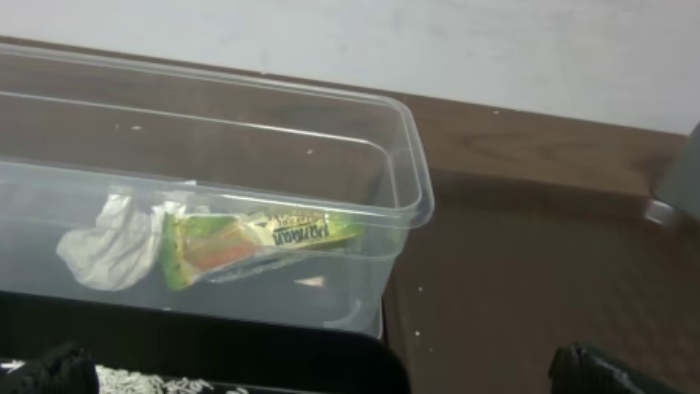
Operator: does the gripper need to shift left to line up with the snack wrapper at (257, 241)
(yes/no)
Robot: Yes
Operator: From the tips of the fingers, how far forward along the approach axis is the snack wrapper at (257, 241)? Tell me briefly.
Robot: About 13.9 centimeters along the axis.
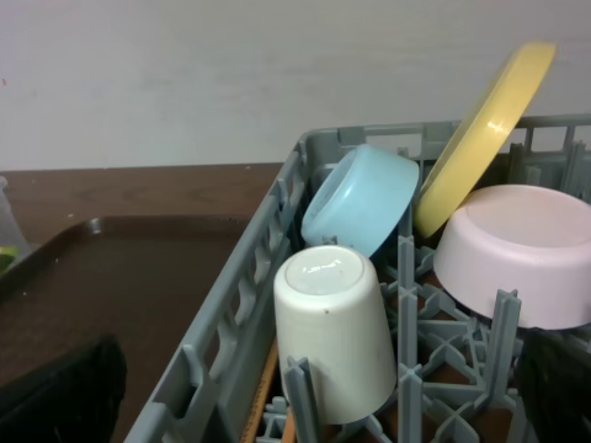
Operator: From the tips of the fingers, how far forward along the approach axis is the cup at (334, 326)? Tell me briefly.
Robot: About 8.9 centimeters along the axis.
